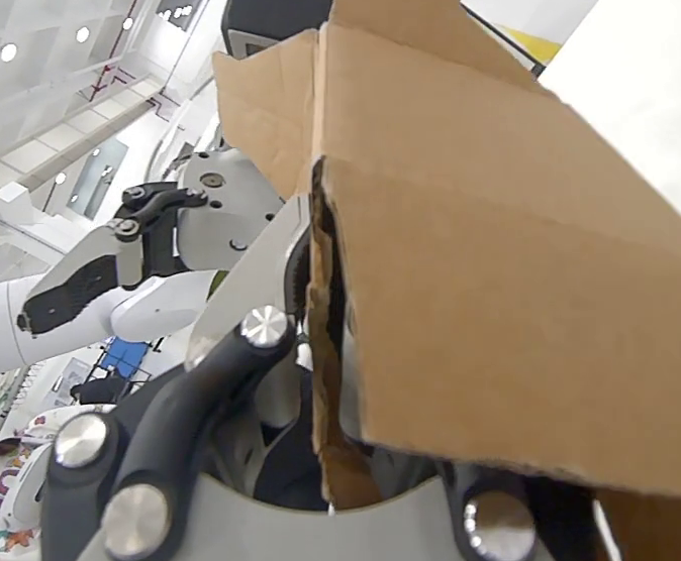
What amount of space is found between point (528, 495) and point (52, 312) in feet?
0.56

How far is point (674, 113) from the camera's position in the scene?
0.33 metres

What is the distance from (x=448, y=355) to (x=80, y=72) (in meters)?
7.54

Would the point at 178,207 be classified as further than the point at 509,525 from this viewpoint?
Yes

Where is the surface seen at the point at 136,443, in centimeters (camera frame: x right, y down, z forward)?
(-2.8, 2.2, 7.1)

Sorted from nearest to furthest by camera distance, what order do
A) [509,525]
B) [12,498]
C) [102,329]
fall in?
[509,525] → [102,329] → [12,498]

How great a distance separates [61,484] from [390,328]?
51 millimetres

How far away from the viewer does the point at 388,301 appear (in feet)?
0.21

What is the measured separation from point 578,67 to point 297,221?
479 millimetres

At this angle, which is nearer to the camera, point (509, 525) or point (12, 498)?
point (509, 525)

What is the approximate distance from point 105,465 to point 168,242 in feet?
0.50

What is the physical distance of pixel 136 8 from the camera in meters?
6.15

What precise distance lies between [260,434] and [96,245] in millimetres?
140

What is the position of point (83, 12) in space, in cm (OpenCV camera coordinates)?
(-331.3, -337.9, 552.3)

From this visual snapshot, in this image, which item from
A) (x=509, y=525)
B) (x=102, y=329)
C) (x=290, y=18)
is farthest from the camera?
(x=102, y=329)

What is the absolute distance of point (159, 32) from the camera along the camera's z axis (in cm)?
624.6

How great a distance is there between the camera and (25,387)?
5.14 metres

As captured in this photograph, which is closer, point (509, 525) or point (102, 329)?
point (509, 525)

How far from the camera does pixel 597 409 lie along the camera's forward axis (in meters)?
0.07

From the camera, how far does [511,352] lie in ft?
0.22

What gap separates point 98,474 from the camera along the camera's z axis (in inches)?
2.79

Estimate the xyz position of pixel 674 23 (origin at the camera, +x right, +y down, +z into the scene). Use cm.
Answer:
(28.3, -21.3, 35.8)

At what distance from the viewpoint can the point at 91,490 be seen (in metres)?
0.07
